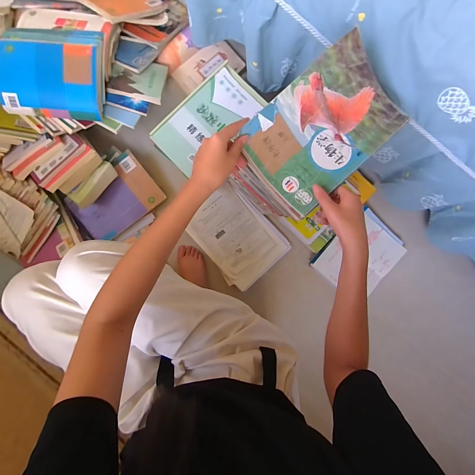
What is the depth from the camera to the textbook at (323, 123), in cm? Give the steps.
Opposite edges: (247, 194), (376, 77)
Real size across the view ~ 29.8 cm
Size in the image = sqrt((376 - 247)**2 + (194 - 77)**2) = 174 px
Focal length ~ 250 px
Depth = focal length * real size / size in the image = 250 * 29.8 / 174 = 42.8 cm
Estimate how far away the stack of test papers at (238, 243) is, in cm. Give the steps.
Opposite edges: (203, 204), (266, 272)
Real size across the view ~ 29.3 cm
Size in the image = sqrt((266 - 203)**2 + (272 - 204)**2) = 93 px
Depth = focal length * real size / size in the image = 250 * 29.3 / 93 = 78.8 cm
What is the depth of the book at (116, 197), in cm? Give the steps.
Opposite edges: (78, 225), (147, 172)
Real size across the view ~ 27.1 cm
Size in the image = sqrt((147 - 78)**2 + (225 - 172)**2) = 87 px
Depth = focal length * real size / size in the image = 250 * 27.1 / 87 = 77.9 cm
